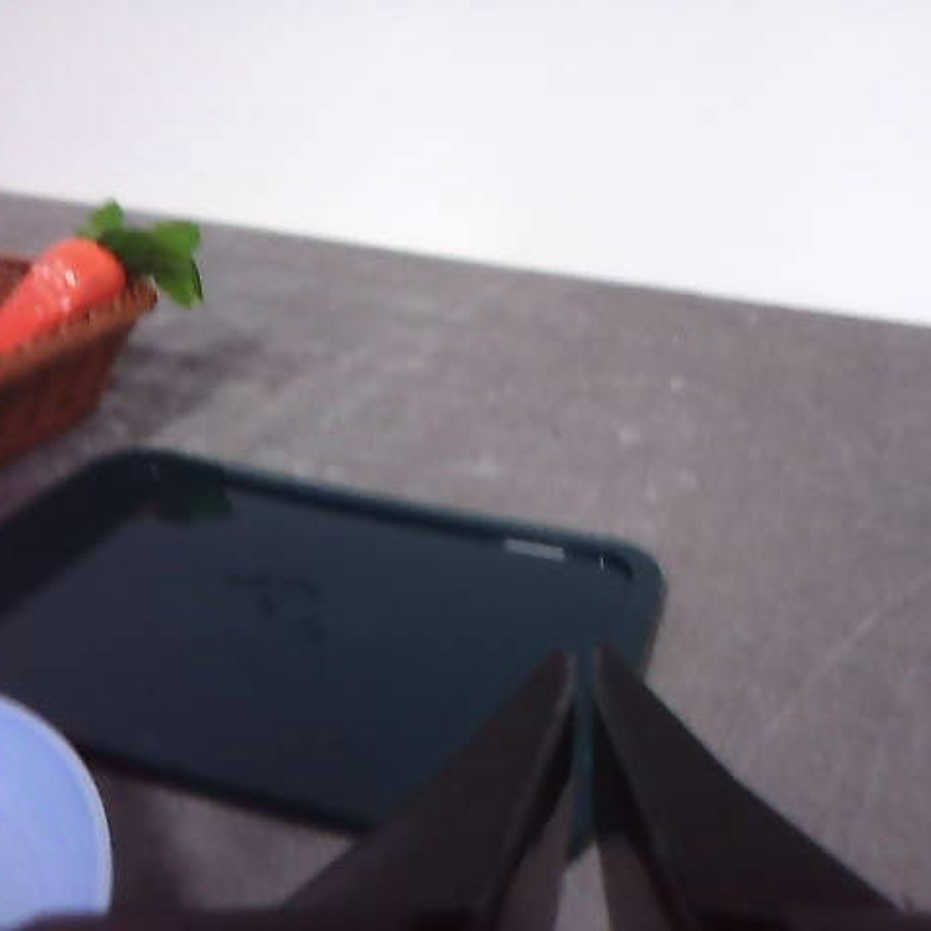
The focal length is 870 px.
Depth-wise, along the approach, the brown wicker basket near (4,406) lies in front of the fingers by 26.7 cm.
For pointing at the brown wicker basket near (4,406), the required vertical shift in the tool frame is down.
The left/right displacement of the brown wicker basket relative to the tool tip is 25.3 cm to the left.
